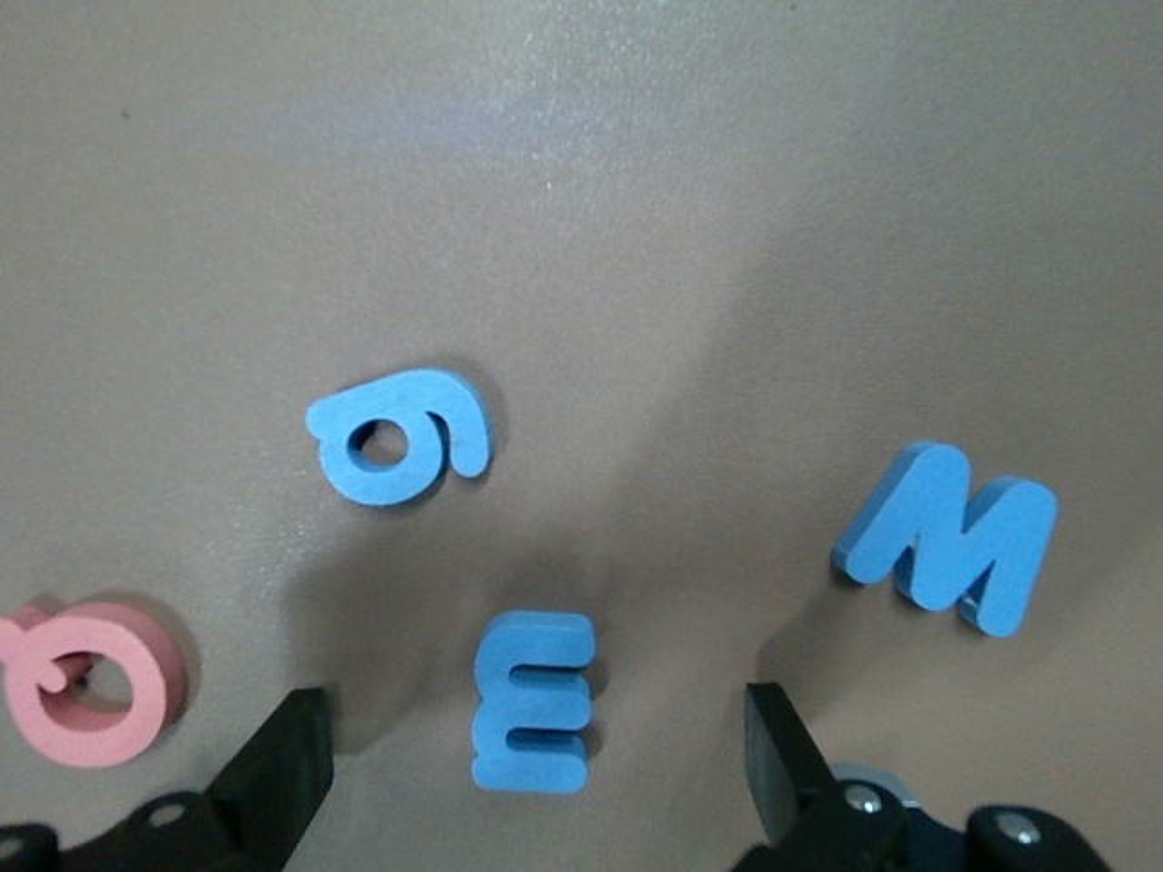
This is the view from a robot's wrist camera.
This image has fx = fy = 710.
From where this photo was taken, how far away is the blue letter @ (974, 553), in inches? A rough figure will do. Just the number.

5

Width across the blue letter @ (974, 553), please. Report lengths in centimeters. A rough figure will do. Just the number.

4

